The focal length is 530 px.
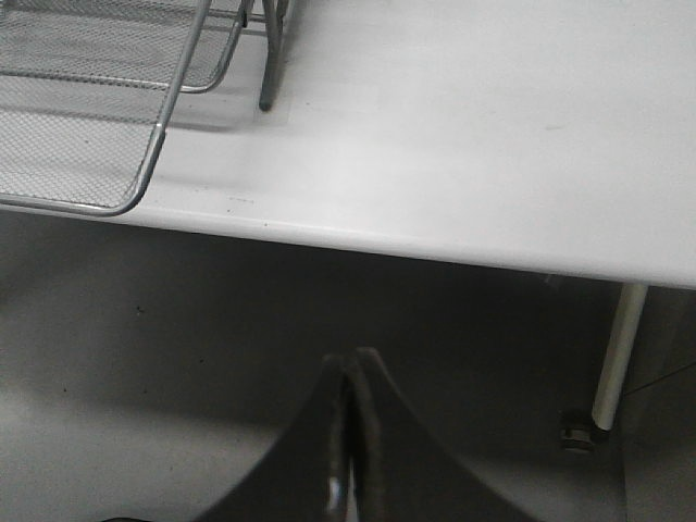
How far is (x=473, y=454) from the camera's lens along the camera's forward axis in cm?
103.9

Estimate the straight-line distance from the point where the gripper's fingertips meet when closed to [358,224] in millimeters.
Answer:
301

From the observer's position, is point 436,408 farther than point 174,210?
Yes

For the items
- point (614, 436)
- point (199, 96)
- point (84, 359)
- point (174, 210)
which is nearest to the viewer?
point (174, 210)

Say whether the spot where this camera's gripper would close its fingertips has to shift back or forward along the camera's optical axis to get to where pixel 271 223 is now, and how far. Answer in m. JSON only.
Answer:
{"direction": "forward", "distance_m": 0.298}

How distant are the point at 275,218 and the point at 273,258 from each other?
815 millimetres

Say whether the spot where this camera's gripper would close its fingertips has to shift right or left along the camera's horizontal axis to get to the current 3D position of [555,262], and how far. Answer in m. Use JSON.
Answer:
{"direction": "right", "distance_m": 0.154}

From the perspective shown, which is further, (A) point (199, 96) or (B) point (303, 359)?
(B) point (303, 359)

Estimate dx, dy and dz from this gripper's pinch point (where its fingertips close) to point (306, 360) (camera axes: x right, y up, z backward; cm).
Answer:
(-8.4, -20.5, -101.8)

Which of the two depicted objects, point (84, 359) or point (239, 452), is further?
point (84, 359)

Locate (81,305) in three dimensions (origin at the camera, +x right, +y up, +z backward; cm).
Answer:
(-58.6, -12.6, -120.0)

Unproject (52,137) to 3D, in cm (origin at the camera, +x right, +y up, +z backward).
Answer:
(-24.5, 9.3, -45.4)

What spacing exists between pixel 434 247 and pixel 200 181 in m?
0.19

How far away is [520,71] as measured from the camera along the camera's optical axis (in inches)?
18.95

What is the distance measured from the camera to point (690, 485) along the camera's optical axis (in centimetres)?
71.8

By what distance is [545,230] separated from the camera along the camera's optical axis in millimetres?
410

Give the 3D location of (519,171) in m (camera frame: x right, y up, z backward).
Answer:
(0.141, 0.062, -0.434)

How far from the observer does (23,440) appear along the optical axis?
1.07m

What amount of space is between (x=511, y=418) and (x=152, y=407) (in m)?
0.72

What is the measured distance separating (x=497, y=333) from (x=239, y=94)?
2.785 feet

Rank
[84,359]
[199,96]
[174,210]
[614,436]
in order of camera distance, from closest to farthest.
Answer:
[174,210], [199,96], [614,436], [84,359]

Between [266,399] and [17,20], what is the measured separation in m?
0.81

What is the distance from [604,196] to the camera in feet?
1.39

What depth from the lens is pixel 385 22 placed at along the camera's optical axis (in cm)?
51.0

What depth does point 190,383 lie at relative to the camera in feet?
3.68

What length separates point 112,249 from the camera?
4.108ft

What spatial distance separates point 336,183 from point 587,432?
878 mm
